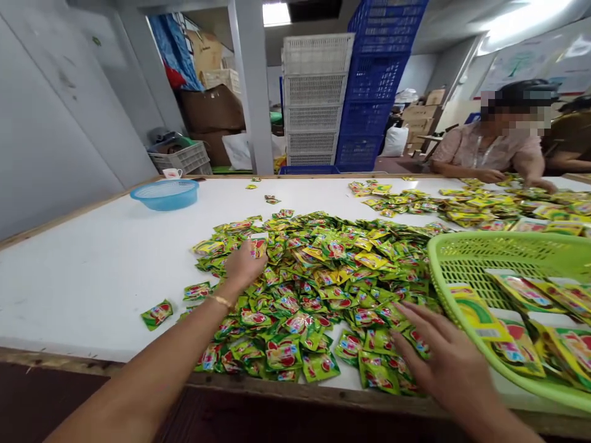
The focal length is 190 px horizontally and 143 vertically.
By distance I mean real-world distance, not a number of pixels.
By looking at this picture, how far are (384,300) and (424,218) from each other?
527 millimetres

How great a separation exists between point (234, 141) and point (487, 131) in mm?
2006

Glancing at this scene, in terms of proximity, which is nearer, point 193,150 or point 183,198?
point 183,198

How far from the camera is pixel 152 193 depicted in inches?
32.45

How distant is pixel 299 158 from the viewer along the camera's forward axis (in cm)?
227.4

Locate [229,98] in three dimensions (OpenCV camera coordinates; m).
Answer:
(-0.695, -1.693, 1.980)

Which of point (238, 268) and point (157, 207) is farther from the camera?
point (157, 207)

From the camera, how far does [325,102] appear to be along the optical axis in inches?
69.10

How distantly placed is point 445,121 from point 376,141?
73.68 inches

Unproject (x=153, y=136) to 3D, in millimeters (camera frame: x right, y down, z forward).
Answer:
(-1386, -1091, 1790)

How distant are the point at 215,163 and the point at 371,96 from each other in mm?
1871

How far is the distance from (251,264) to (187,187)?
0.734m

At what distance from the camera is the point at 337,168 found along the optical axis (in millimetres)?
2356

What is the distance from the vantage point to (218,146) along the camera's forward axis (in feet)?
7.377

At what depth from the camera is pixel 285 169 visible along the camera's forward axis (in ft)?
7.834

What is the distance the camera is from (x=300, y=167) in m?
2.389

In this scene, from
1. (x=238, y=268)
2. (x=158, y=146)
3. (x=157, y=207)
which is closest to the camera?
(x=238, y=268)

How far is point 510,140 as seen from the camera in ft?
3.409

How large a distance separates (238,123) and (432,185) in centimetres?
205.8

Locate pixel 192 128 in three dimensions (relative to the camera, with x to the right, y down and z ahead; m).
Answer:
(-1.183, -1.408, 2.132)

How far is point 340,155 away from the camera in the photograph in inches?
90.10

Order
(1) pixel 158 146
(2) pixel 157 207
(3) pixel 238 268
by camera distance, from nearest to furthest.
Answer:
(3) pixel 238 268, (2) pixel 157 207, (1) pixel 158 146
